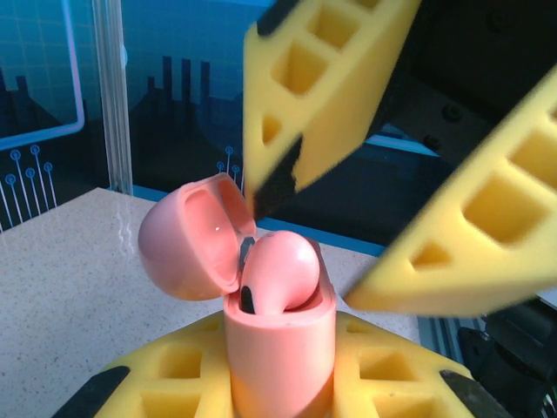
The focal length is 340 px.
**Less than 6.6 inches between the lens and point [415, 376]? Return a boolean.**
True

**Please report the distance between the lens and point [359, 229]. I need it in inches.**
28.0 inches

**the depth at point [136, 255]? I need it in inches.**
22.3 inches

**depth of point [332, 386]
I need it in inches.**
2.6 inches

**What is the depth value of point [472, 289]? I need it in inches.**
2.3 inches

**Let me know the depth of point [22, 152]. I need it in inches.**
23.1 inches

